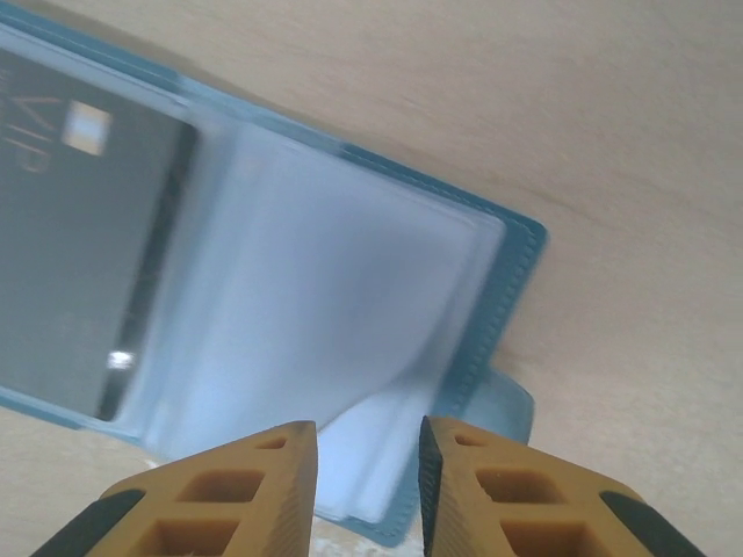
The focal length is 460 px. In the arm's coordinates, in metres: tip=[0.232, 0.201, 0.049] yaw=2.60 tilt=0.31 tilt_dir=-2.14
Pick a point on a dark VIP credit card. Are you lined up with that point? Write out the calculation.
Dark VIP credit card: pixel (94, 163)
Where the gripper would land: (371, 379)
Error right in the image ≈ -0.071 m
Error up in the image ≈ 0.058 m
Image right, in the arm's axes = (cos(yaw), sin(yaw)) = (cos(2.60), sin(2.60)) = (-0.857, 0.516)
Image up, in the arm's axes = (-sin(yaw), cos(yaw)) = (-0.516, -0.857)
Move = error right * image right + error up * image up = -0.071 * (-0.857, 0.516) + 0.058 * (-0.516, -0.857) = (0.031, -0.086) m
Target = tip + move = (0.232, 0.201) + (0.031, -0.086) = (0.263, 0.115) m
Length of the move = sqrt(0.031^2 + (-0.086)^2) = 0.091 m
Lined up (within 0.02 m)? 0.091 >= 0.02, so no
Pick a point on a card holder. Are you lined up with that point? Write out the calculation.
Card holder: pixel (331, 287)
Where the gripper would land: (371, 379)
Error right in the image ≈ -0.011 m
Error up in the image ≈ 0.026 m
Image right, in the arm's axes = (cos(yaw), sin(yaw)) = (cos(2.60), sin(2.60)) = (-0.857, 0.516)
Image up, in the arm's axes = (-sin(yaw), cos(yaw)) = (-0.516, -0.857)
Move = error right * image right + error up * image up = -0.011 * (-0.857, 0.516) + 0.026 * (-0.516, -0.857) = (-0.004, -0.028) m
Target = tip + move = (0.232, 0.201) + (-0.004, -0.028) = (0.228, 0.173) m
Length of the move = sqrt((-0.004)^2 + (-0.028)^2) = 0.028 m
Lined up (within 0.02 m)? 0.028 >= 0.02, so no
